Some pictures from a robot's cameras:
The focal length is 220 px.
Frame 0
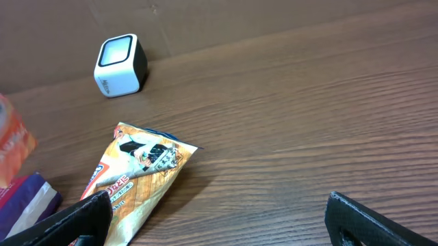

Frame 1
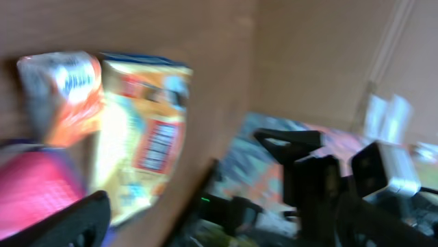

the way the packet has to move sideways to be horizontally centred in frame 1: right.
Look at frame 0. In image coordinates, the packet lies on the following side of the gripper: left.
